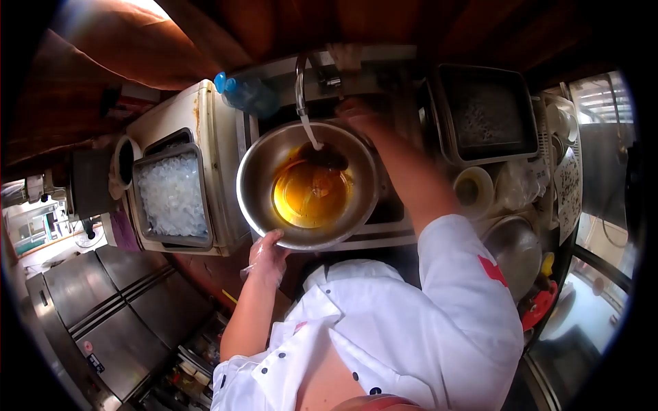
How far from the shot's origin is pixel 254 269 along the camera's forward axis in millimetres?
420

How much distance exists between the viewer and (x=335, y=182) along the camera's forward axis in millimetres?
688

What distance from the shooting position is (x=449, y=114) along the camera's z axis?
429 millimetres

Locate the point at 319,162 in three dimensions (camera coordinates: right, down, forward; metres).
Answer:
(-0.009, -0.114, 0.711)

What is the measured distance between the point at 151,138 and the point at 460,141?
997 millimetres

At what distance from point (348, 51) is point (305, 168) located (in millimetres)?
403

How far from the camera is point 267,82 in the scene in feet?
1.81

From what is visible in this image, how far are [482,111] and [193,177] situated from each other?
862 mm

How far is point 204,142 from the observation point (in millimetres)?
567

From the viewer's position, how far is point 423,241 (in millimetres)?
289

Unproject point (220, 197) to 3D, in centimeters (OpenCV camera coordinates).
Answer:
(-32.8, 0.5, 62.6)

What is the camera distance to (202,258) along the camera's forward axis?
1.75 meters

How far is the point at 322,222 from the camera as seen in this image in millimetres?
642

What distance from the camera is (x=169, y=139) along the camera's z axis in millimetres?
542

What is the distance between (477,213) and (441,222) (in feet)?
1.34

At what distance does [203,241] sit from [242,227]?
194mm

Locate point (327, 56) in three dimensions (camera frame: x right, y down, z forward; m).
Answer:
(0.014, -0.381, 0.481)

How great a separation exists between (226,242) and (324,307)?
1.335 feet
